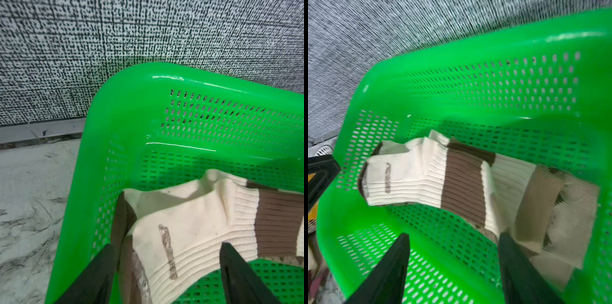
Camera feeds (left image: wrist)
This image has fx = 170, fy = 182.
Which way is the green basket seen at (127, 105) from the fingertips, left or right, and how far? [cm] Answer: left 3.4
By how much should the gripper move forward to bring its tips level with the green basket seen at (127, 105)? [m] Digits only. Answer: 0.094
